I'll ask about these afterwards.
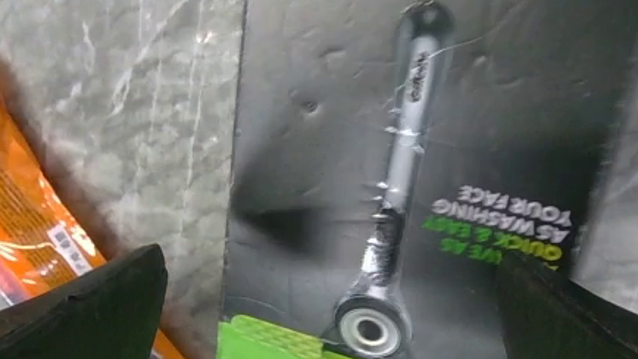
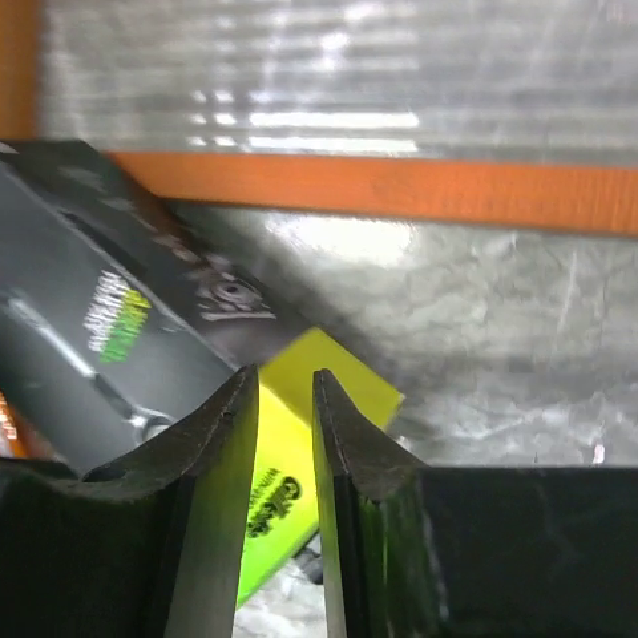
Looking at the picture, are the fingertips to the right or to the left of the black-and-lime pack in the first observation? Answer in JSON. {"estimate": "left"}
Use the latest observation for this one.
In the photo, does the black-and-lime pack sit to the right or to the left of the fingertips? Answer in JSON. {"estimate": "left"}
